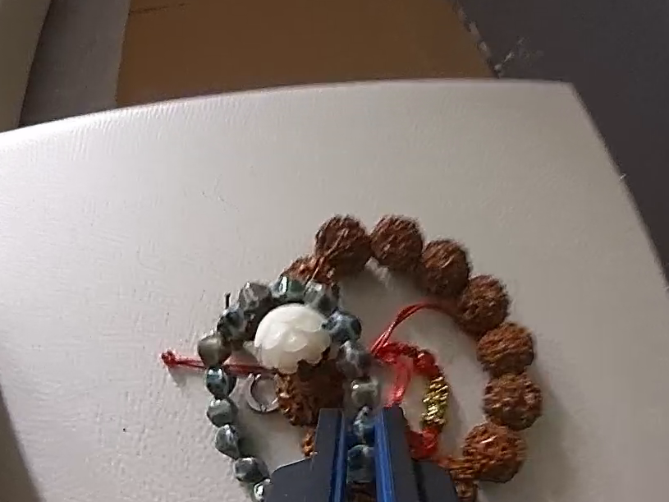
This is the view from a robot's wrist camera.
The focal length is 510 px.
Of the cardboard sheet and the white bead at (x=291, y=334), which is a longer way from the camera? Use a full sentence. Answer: For the cardboard sheet versus the white bead at (x=291, y=334), the deeper object is the cardboard sheet.
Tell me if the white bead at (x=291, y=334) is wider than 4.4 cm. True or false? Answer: false
